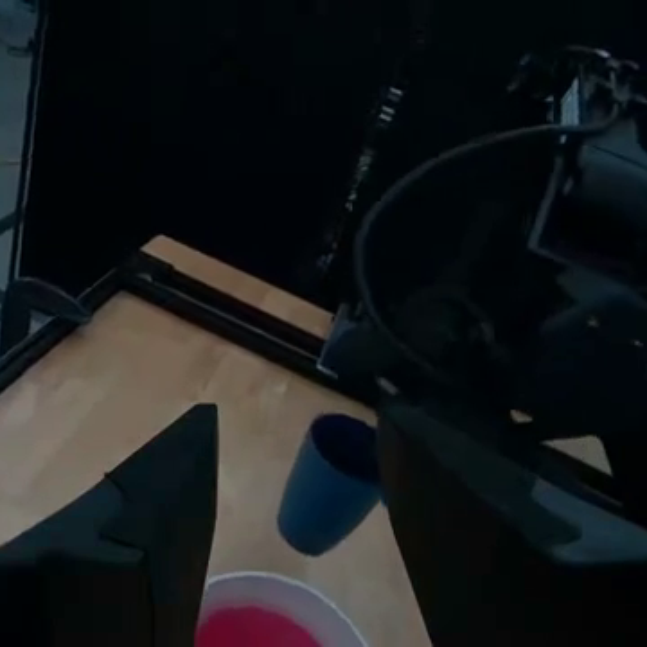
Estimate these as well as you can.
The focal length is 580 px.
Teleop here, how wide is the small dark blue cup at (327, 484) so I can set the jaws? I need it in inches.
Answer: 3 in or so.
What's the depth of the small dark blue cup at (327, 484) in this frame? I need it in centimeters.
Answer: Approximately 44 cm.
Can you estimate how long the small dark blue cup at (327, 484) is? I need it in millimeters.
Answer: around 119 mm
